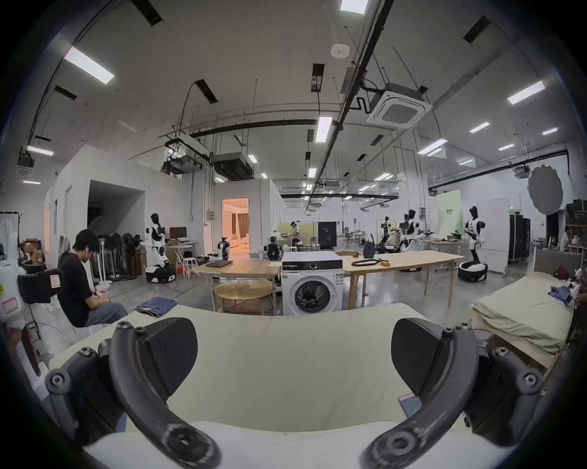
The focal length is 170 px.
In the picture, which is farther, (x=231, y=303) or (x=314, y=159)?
(x=314, y=159)

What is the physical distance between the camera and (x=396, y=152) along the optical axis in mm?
5992

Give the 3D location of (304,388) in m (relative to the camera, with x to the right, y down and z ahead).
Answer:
(0.039, 0.572, 0.480)

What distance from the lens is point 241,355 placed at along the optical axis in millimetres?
664

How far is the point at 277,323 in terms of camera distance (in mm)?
1001

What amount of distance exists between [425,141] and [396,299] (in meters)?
7.753

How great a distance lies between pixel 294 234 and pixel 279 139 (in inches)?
174.18

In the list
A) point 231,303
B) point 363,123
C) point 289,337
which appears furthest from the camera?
point 363,123

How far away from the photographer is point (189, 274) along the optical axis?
4.008 m

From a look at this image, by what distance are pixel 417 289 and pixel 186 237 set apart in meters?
7.012

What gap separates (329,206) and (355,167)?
3.158 meters

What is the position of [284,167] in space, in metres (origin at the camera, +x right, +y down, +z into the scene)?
(-0.466, -3.556, 8.787)

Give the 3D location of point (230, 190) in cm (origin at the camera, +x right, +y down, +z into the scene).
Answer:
(-250.3, -177.5, 652.7)

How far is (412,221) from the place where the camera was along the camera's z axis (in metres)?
3.719

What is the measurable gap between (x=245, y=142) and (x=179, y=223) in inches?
184.43

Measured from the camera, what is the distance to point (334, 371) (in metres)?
0.558

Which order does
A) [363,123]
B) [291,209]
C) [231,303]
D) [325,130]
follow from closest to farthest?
[231,303], [325,130], [363,123], [291,209]

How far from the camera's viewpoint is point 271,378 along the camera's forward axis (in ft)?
1.746

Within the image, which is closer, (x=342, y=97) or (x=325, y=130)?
(x=325, y=130)

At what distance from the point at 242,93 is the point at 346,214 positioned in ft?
22.025

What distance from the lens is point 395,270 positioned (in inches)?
61.94

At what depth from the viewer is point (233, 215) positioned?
6924mm

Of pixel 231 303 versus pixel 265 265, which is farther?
pixel 231 303
